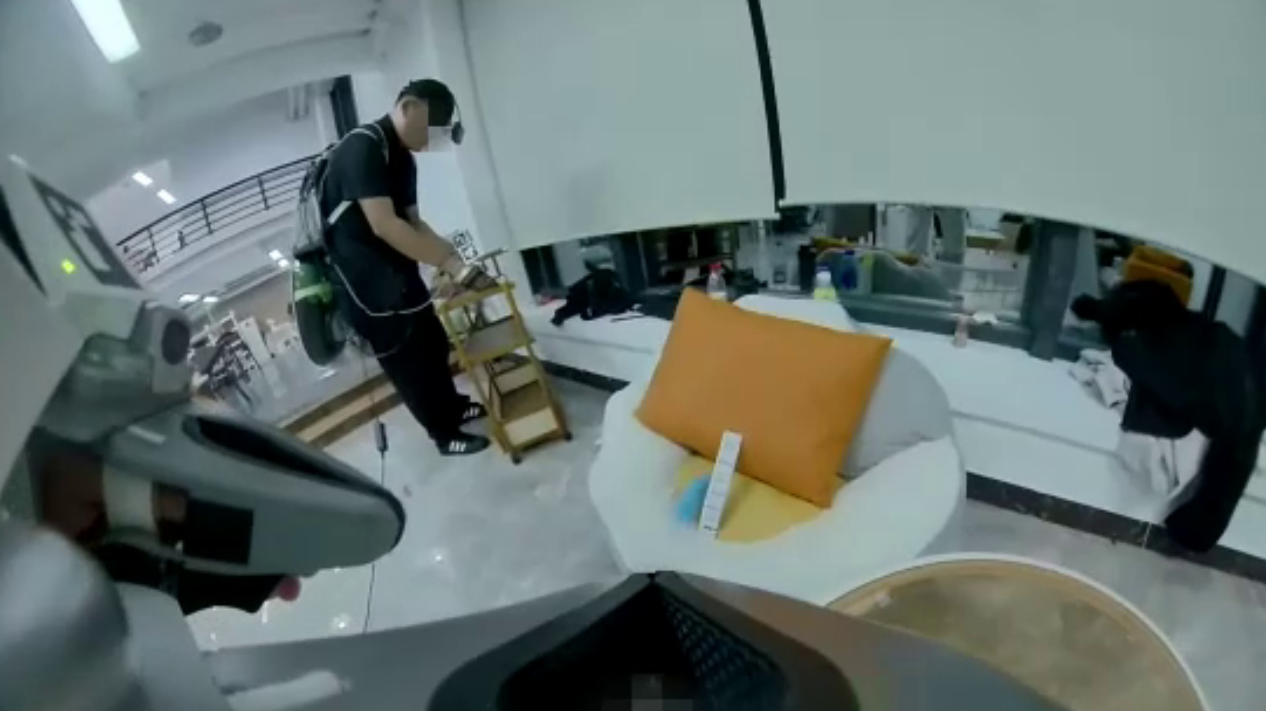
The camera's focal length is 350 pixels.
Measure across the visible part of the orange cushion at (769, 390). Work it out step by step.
True size ≈ 48.7 cm
Edges: (665, 351), (857, 424)
Apparent size = √((857 − 665)² + (424 − 351)²) = 205 px
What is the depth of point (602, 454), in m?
0.92
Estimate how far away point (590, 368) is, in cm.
180.5
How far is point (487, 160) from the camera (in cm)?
181.0
